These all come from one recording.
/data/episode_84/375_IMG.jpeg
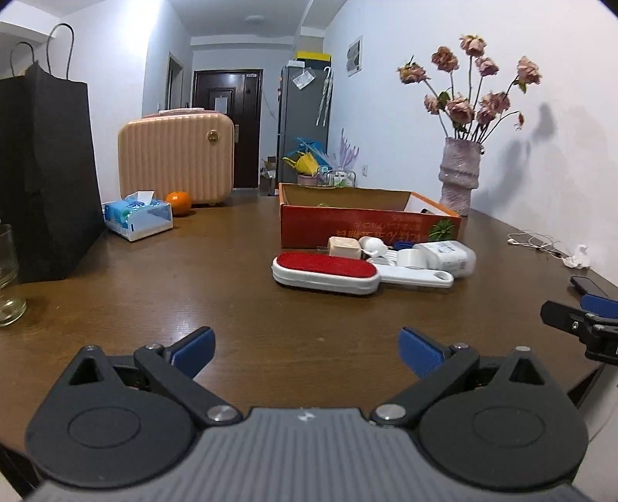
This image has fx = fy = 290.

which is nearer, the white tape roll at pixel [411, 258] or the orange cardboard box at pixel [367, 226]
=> the white tape roll
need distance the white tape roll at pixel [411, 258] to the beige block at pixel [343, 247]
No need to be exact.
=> approximately 0.09 meters
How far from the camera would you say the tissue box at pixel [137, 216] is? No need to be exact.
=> approximately 0.45 meters
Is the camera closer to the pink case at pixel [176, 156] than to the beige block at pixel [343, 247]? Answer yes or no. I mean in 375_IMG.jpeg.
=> no
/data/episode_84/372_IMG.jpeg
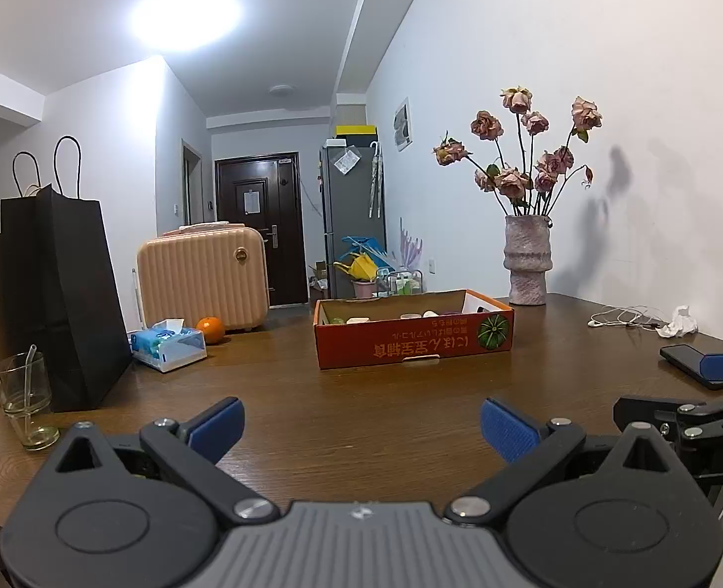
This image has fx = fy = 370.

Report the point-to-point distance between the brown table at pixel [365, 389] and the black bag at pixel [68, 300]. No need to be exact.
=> approximately 0.44 meters
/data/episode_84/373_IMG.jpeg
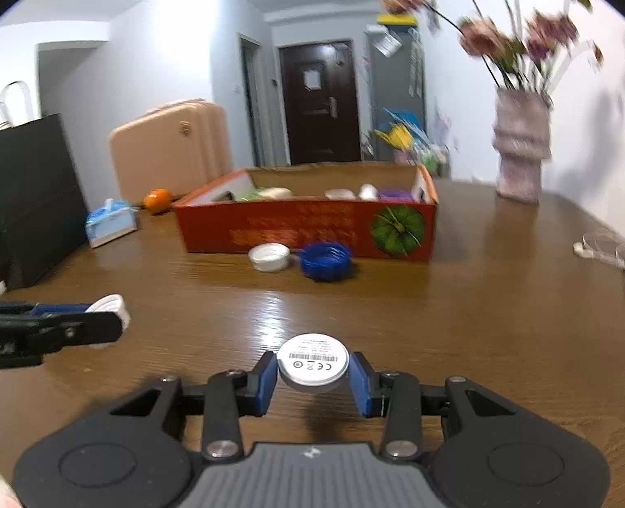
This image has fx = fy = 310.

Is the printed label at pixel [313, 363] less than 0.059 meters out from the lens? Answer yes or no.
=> no
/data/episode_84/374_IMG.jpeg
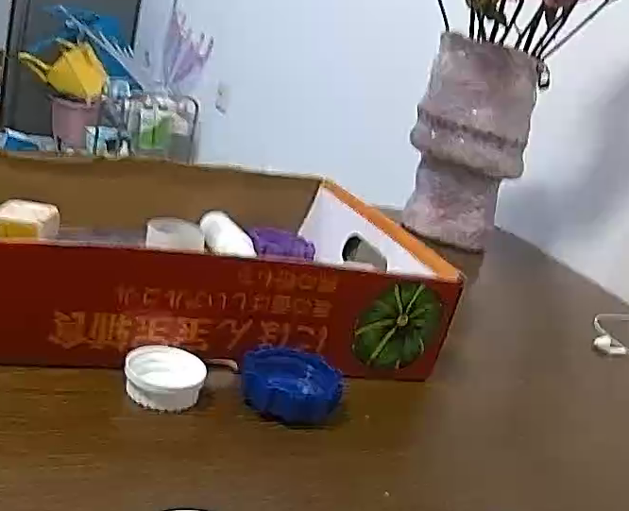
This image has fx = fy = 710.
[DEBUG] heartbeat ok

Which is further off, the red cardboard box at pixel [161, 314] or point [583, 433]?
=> point [583, 433]
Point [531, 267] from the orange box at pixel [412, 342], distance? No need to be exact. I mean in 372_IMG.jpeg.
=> approximately 0.51 meters
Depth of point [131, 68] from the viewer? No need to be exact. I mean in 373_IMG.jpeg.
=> approximately 2.44 meters
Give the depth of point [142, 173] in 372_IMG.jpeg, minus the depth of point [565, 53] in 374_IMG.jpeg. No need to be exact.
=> 1.63 meters
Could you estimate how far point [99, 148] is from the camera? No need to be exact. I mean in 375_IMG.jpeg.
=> approximately 2.21 meters
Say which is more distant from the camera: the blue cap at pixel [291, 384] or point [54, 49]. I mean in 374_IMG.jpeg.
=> point [54, 49]
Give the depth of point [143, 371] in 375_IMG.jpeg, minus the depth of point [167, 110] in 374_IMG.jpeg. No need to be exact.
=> -2.09 meters
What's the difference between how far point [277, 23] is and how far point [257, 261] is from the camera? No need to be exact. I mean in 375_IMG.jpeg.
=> approximately 2.70 meters
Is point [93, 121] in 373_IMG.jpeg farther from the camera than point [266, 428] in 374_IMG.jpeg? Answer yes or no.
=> yes
